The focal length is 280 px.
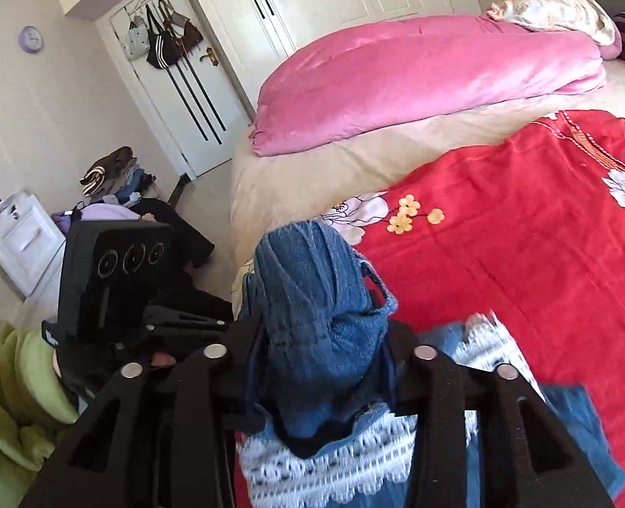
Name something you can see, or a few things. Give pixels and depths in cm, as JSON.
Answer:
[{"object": "blue denim", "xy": [317, 305], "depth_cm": 10.0}, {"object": "thick pink quilt", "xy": [427, 75], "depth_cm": 46.8}]

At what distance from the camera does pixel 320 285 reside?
0.104 m

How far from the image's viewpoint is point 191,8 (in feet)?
5.167

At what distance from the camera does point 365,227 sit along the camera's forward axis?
0.317 meters

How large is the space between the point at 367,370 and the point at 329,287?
0.035m

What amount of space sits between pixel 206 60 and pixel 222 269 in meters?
1.973

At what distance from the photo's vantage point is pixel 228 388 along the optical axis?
0.072 m

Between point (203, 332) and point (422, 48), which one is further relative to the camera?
point (422, 48)

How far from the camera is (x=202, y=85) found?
6.958 feet

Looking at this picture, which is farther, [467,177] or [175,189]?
[175,189]

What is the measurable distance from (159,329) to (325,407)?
14.9 centimetres

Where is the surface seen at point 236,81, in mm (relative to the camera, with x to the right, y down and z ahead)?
(-625, -1381, 1922)

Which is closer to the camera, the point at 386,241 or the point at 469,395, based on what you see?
the point at 469,395

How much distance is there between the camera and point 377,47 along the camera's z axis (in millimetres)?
518

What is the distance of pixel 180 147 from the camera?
8.141 ft

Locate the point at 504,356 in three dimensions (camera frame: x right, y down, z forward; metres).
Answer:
(0.117, 0.066, 0.137)

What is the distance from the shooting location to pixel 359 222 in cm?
32.5

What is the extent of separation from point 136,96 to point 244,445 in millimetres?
2958
